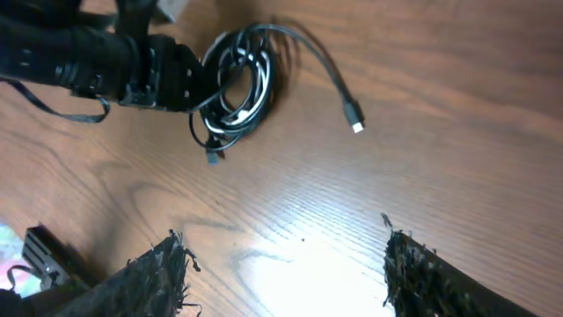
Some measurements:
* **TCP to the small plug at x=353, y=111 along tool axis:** 19.8 cm
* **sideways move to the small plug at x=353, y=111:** 7.0 cm right
